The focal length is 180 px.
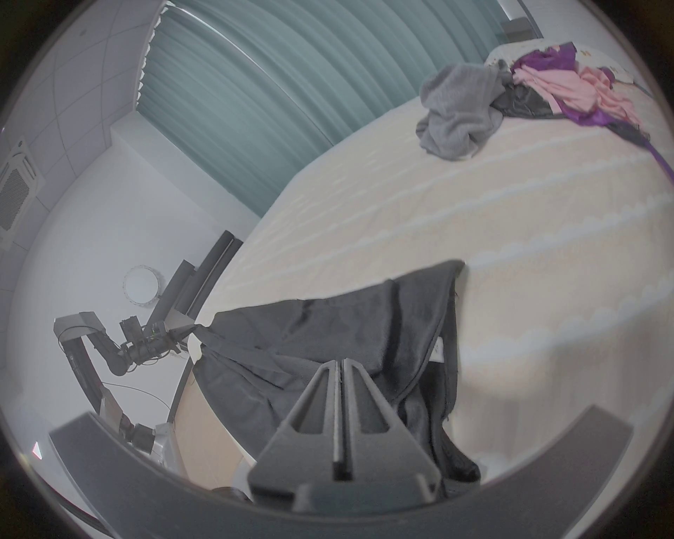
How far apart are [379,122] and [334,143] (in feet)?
2.596

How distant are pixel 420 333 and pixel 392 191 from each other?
24.5 centimetres

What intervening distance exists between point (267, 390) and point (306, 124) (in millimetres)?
1793

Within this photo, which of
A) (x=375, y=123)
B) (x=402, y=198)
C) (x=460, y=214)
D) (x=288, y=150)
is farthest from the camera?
(x=288, y=150)

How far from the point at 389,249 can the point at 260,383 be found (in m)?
0.232

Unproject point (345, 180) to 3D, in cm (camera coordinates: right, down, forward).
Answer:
(2.4, -24.0, 46.5)

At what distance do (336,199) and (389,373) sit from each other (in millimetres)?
390

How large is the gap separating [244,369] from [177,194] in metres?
2.634

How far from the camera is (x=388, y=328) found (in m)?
0.131

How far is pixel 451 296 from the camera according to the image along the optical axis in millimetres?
124

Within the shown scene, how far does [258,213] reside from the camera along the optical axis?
2500mm

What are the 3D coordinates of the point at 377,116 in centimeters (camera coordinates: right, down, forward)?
(31.0, -115.9, 111.1)

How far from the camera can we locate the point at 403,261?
190mm

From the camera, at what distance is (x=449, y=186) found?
20.5cm

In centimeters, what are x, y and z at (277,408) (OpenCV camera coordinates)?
(-6.0, 14.3, 15.4)

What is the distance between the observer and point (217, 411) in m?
0.213

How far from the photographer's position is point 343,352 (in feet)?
0.481

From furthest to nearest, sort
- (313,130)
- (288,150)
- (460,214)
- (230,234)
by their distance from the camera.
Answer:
1. (230,234)
2. (288,150)
3. (313,130)
4. (460,214)

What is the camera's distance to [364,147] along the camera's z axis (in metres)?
0.575

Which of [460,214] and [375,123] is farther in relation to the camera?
[375,123]

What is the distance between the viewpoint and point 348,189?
41.2 cm

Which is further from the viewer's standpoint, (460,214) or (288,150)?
(288,150)

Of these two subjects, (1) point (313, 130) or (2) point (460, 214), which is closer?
(2) point (460, 214)
